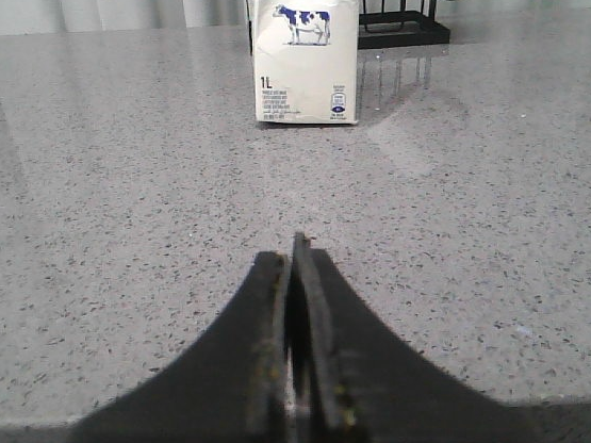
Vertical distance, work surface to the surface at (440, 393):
9.5 cm.
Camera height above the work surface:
15.0 cm.
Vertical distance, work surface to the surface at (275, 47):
6.2 cm.
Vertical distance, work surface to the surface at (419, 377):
9.4 cm.
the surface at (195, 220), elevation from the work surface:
0.0 cm.
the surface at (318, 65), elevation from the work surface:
4.8 cm.
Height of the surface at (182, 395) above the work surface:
9.8 cm.
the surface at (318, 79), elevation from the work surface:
3.8 cm.
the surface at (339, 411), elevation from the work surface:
9.5 cm.
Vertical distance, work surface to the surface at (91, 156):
0.0 cm.
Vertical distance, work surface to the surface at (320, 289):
8.6 cm.
